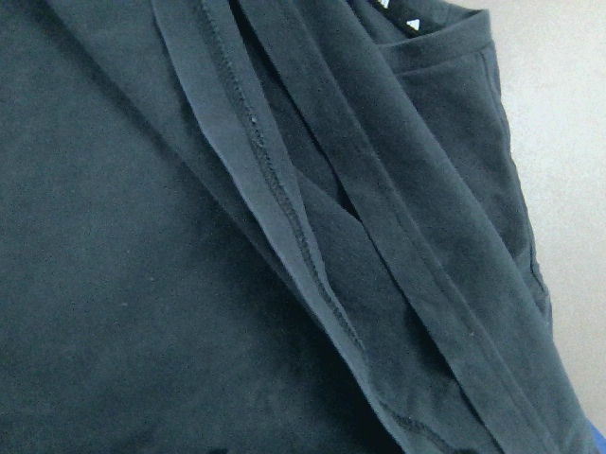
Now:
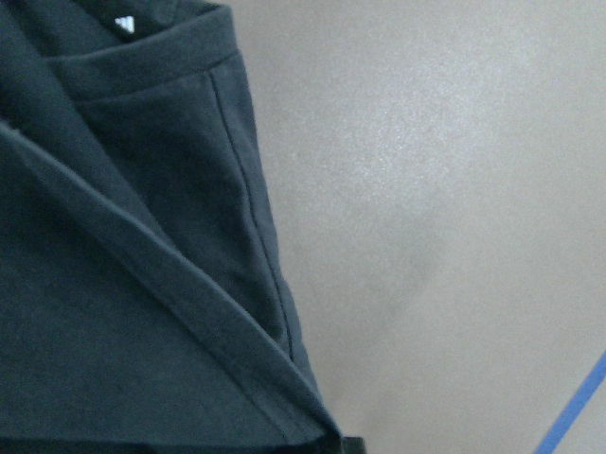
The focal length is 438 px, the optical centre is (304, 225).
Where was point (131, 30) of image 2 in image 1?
[416, 29]
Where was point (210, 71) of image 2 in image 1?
[480, 51]
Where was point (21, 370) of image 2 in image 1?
[351, 254]
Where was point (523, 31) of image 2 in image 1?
out of view
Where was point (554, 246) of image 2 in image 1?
out of view
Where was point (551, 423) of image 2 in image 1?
out of view
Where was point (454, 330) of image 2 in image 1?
out of view
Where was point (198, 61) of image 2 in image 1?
[472, 44]
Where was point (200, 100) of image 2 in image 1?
[474, 71]
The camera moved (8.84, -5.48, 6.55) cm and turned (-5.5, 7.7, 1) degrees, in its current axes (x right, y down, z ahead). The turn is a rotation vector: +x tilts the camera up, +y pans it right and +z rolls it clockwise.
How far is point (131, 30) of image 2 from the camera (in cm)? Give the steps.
Same point in image 1: (416, 29)
Lens distortion: small
With the camera's turn undone = (416, 29) rotated by (5.5, -7.7, -1) degrees = (355, -20)
Disparity in x = 355 - 131 = 224 px
Pixels from centre = 355 - 304 = 51 px
Depth = (focal length * move right - pixels from centre * move ahead) / disparity = (438 * 8.84 - 51 * 6.55) / 224 = (3871.92 - 334.05) / 224 = 3537.87 / 224 = 15.8 cm
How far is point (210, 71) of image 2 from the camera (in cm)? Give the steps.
Same point in image 1: (480, 51)
Lens distortion: small
With the camera's turn undone = (480, 51) rotated by (5.5, -7.7, -1) degrees = (417, 7)
Disparity in x = 417 - 210 = 207 px
Pixels from centre = 417 - 304 = 113 px
Depth = (focal length * move right - pixels from centre * move ahead) / disparity = (438 * 8.84 - 113 * 6.55) / 207 = (3871.92 - 740.15) / 207 = 3131.77 / 207 = 15.1 cm
